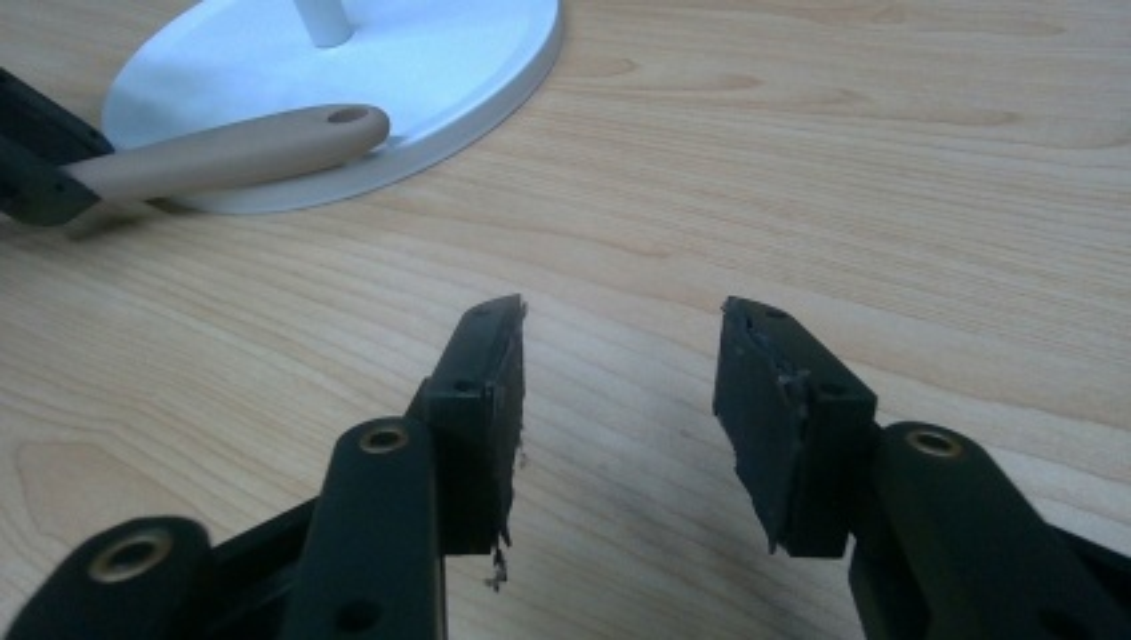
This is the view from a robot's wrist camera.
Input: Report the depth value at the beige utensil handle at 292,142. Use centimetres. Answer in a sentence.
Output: Seen from the camera, the beige utensil handle at 292,142 lies at a depth of 19.2 cm.
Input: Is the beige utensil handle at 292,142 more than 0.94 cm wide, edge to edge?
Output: Yes.
